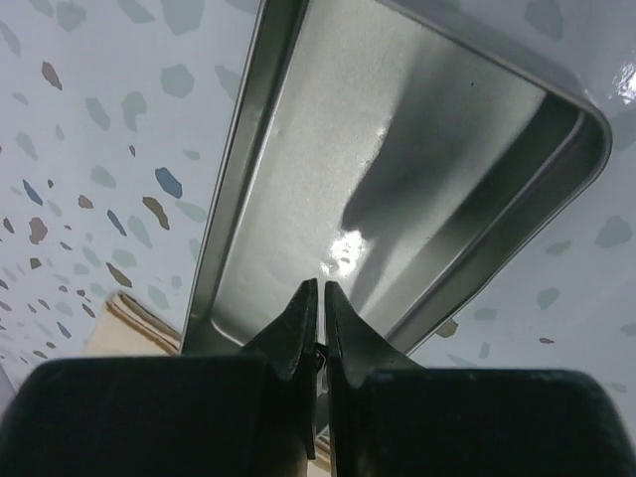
Please tell me the depth of the surface at <352, 50> as seen from the camera. Use mm.
=> 116 millimeters
Could you estimate how far the surface at <118, 16> is from the camera (mm)?
=> 136 millimeters
Which is closer: the surface at <283, 215>, the surface at <470, 169>?
=> the surface at <470, 169>
Tell me the distance from the viewpoint to the surface at <469, 124>. Use mm.
=> 117 millimeters
how far is it the surface at <283, 215> to the surface at <469, 124>
Use mm.
=> 80 millimeters
Which of the surface at <442, 353> and the surface at <24, 236> is the camera farther from?
=> the surface at <24, 236>
